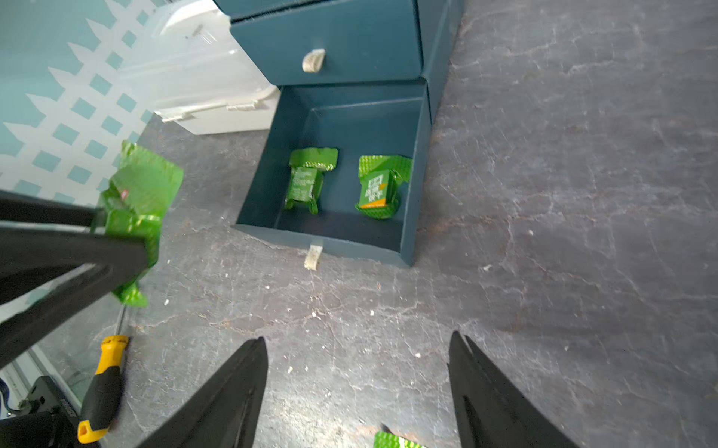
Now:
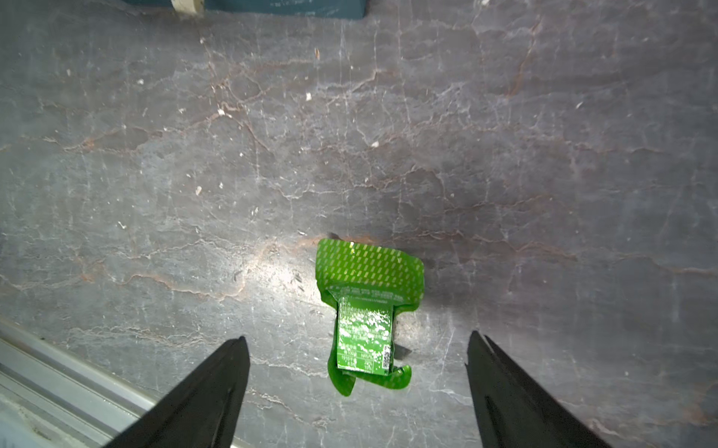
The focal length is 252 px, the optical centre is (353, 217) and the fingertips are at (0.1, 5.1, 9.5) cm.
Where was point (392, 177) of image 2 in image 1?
[431, 383]
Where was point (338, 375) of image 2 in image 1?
out of view
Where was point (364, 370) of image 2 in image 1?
out of view
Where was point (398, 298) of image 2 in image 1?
out of view
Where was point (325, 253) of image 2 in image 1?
[380, 445]
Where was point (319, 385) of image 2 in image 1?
out of view
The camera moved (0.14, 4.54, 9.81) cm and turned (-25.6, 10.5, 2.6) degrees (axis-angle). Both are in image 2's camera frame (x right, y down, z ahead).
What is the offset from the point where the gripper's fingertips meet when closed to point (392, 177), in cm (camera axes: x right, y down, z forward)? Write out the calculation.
In image 1: (431, 383)
Lens distortion: small, but non-square pixels can throw off triangulation
Estimated depth ≈ 15.5 cm
Right of the camera ≈ 2.4 cm
Down from the camera ≈ -2.3 cm
Offset = (right, down, depth) - fingertips = (2.4, -2.3, 15.5) - (0.1, 5.1, 9.5) = (2.3, -7.4, 6.0) cm
Between the fingers? no
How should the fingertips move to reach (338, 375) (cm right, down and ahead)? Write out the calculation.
In image 1: out of view, so can't triangulate
Estimated depth ≈ 14.5 cm
Right of the camera ≈ -0.8 cm
Down from the camera ≈ 8.5 cm
Offset = (right, down, depth) - fingertips = (-0.8, 8.5, 14.5) - (0.1, 5.1, 9.5) = (-0.9, 3.4, 5.0) cm
Between the fingers? no
